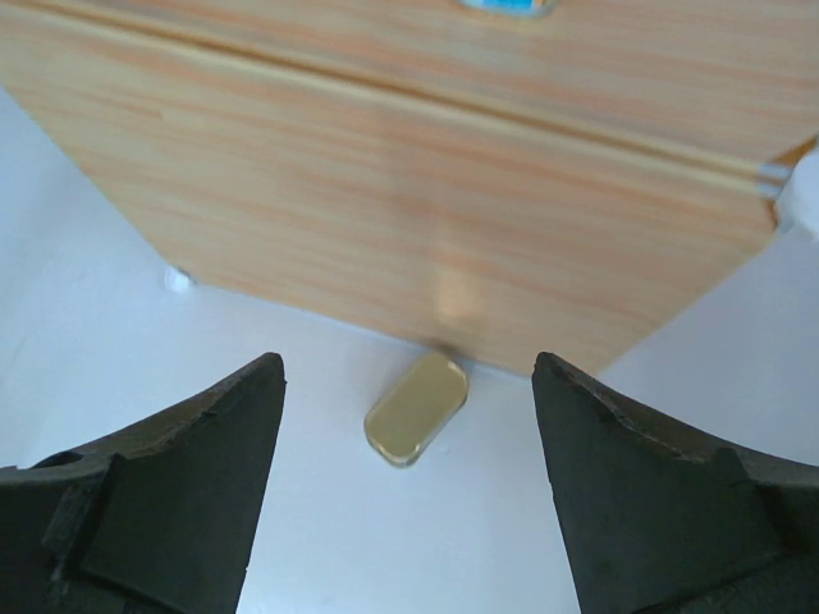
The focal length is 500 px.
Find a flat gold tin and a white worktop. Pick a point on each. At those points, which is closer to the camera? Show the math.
Flat gold tin: at (416, 409), depth ≈ 41.7 cm
White worktop: at (128, 320), depth ≈ 50.0 cm
Depths: 41.7 < 50.0
Closer to the camera: flat gold tin
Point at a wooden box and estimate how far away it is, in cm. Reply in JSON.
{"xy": [384, 192], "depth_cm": 26.4}
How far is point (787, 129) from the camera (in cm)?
19.1
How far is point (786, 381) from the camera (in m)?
0.471
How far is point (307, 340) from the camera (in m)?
0.489
